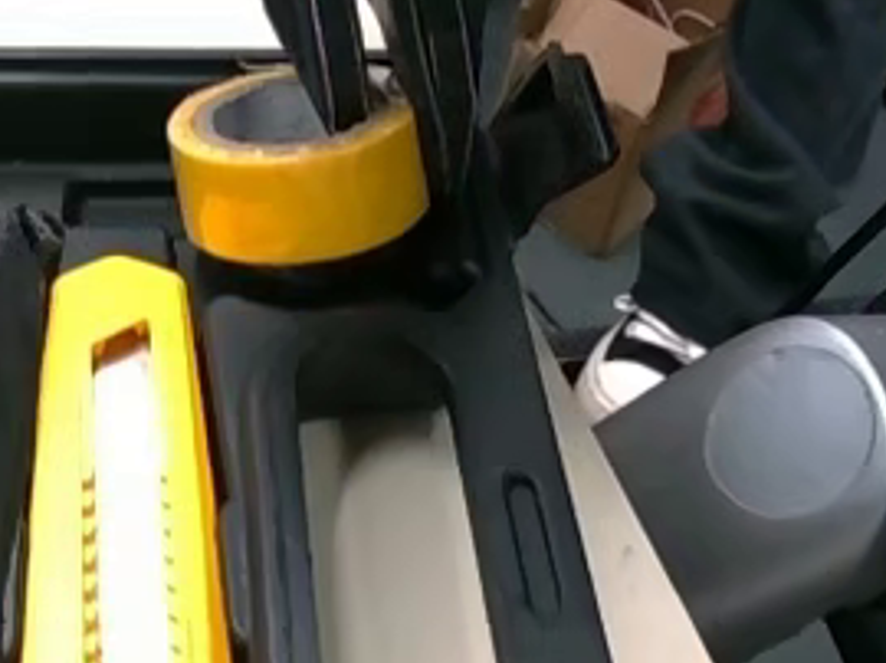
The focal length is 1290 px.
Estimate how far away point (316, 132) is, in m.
0.231
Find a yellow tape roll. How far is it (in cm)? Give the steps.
Location: (277, 195)
Edges: (180, 188), (419, 144)
Size in pixels = √((419 − 180)² + (188 − 144)²) = 243 px
Physical size ≈ 4.3 cm
Distance = focal length × physical size / size in pixels = 1290 × 4.3 / 243 = 22.8 cm
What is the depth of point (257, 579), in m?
0.203
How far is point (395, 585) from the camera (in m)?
0.215
